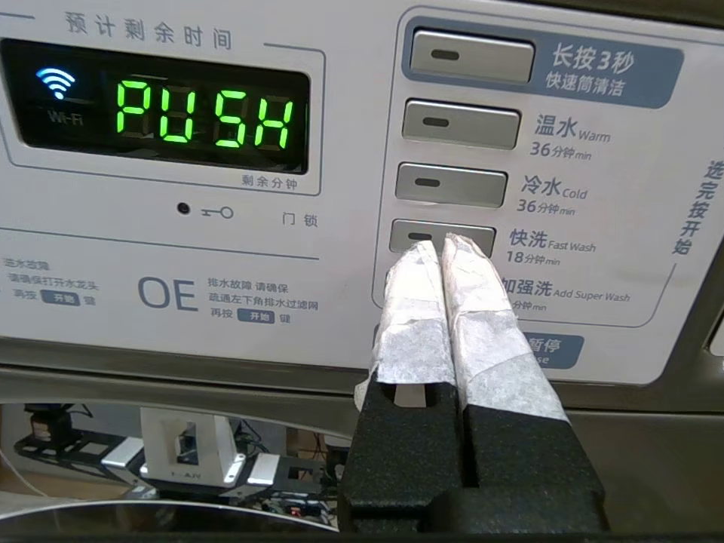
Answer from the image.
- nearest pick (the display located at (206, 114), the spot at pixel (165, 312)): display located at (206, 114)
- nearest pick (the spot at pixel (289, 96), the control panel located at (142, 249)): spot at pixel (289, 96)
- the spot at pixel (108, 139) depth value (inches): 5.3
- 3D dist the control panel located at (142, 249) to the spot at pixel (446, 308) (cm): 9.4
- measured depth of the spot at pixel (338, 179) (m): 0.135
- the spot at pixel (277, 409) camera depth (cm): 17.5
